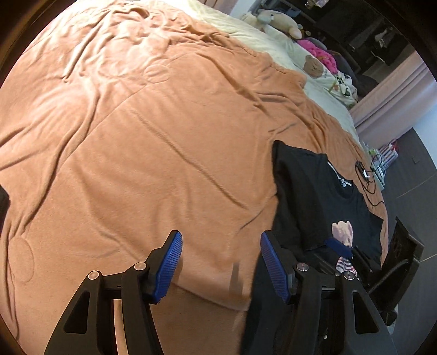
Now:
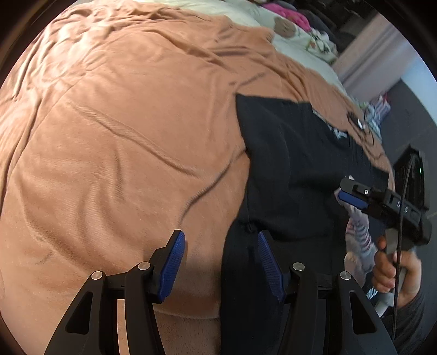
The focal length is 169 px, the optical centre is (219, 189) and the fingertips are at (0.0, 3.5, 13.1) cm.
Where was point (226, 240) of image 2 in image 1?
[258, 257]
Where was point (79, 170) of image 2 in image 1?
[152, 183]
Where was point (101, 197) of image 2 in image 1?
[173, 212]
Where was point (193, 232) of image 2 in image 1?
[240, 249]
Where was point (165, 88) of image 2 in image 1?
[220, 125]
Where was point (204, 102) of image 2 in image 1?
[250, 146]
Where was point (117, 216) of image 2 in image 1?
[187, 229]
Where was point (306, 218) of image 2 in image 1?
[311, 250]
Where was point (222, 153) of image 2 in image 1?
[261, 193]
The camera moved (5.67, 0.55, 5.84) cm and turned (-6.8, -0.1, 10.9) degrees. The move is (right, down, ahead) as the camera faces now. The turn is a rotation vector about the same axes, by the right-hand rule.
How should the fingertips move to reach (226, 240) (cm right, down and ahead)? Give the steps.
Same point in image 1: (258, 257)
Lens distortion: too large to triangulate
Depth by eye: about 14.2 cm
Right of the camera = (x - centre x) * depth / focal length = (226 - 219) * 14.2 / 169 = 0.6 cm
Down from the camera = (y - centre y) * depth / focal length = (240 - 189) * 14.2 / 169 = 4.3 cm
From the fingertips = (right, down, depth) - fingertips = (0.6, 4.3, 14.2) - (0.0, 3.5, 13.1) = (0.6, 0.8, 1.1) cm
Would the fingertips close on that exact spot? maybe
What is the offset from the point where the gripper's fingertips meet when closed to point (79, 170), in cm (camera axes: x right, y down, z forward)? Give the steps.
Same point in image 1: (152, 183)
Lens distortion: too large to triangulate
Depth by eye: about 11.9 cm
Right of the camera: about -13.4 cm
Down from the camera: about -1.8 cm
From the fingertips = (right, down, depth) - fingertips = (-13.4, -1.8, 11.9) - (0.0, 3.5, 13.1) = (-13.4, -5.3, -1.2) cm
Would the fingertips close on that exact spot? no
